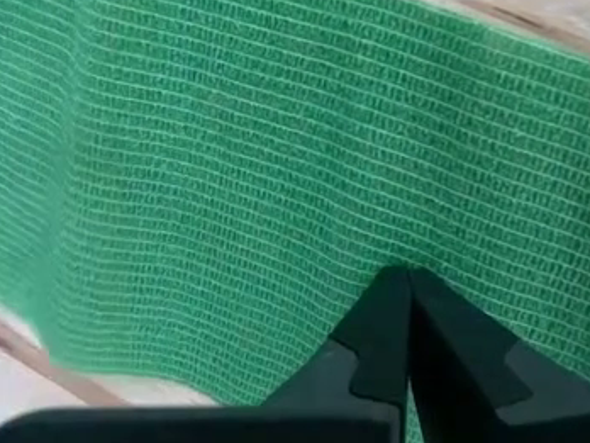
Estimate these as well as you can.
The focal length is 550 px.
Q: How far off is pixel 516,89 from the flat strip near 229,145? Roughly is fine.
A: Straight line: 6 centimeters.
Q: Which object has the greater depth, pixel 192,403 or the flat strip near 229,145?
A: The farther one is pixel 192,403.
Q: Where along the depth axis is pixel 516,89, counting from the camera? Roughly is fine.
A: It's about 9 centimeters away.
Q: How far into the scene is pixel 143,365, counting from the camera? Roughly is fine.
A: Maybe 14 centimeters.
